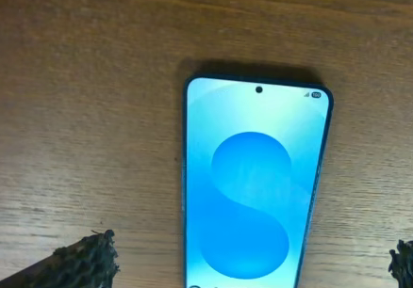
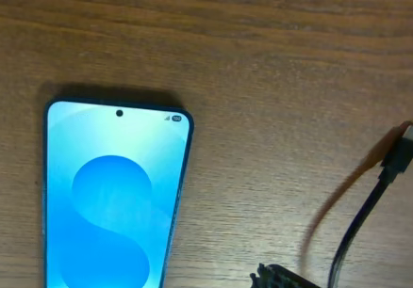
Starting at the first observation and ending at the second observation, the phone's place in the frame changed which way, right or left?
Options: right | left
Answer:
left
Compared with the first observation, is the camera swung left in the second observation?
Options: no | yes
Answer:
no
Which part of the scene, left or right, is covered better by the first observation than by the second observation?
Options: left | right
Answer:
left
